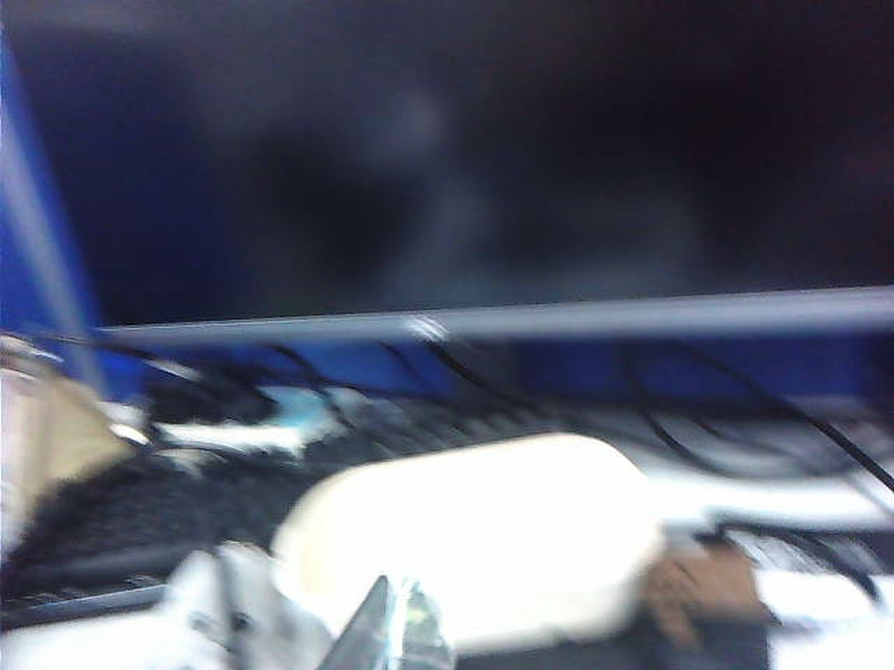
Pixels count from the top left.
Counting only the direction the gripper points, the lunch box located at (x=475, y=538) is ahead of the jaw tips by 20.0 cm.
Lining up the fingers on the octopus located at (x=231, y=609) means moving them 10.6 cm left and 20.4 cm down.
The fingertips would come level with the octopus located at (x=231, y=609) after a forward move of 13.6 cm.
From the hand's current position, the lunch box located at (x=475, y=538) is to the right.
